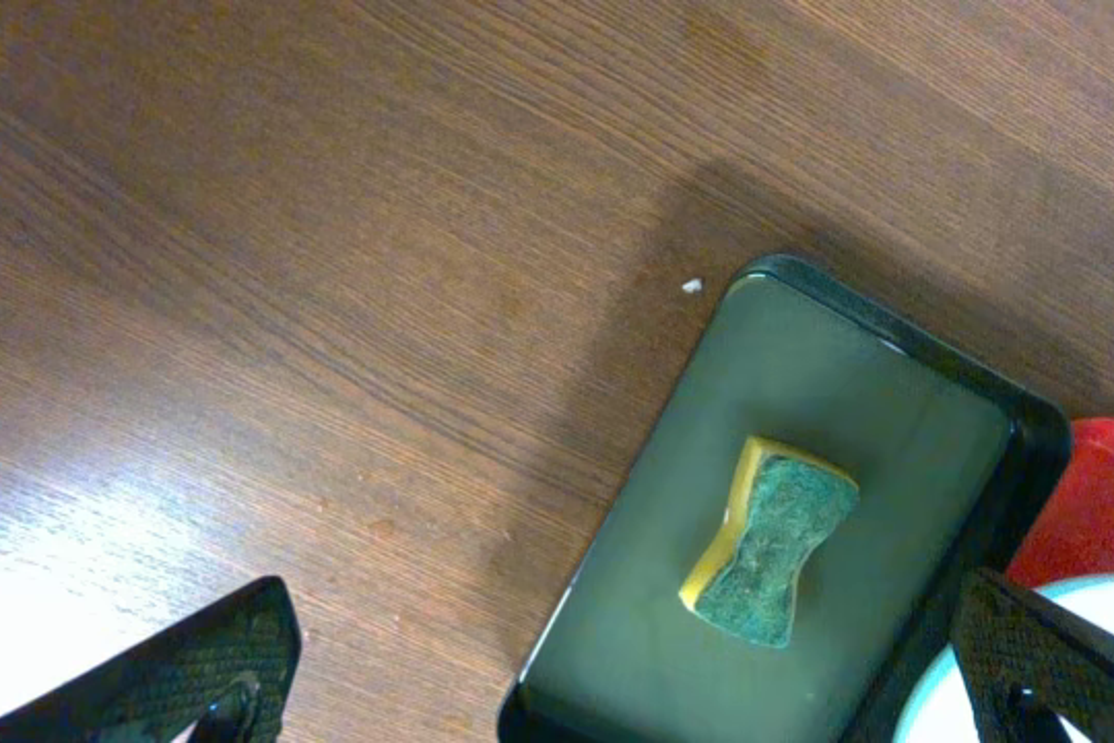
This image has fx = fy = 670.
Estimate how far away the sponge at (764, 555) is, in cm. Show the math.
True span ≈ 9.6 cm
Edge pixels: (731, 632), (809, 454)
Span in the image = √((809 - 731)² + (632 - 454)²) = 194 px
Depth = focal length × true span / span in the image = 670 × 9.6 / 194 = 33.2 cm
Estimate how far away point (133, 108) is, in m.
0.31
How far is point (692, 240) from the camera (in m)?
0.34
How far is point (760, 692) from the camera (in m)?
0.36
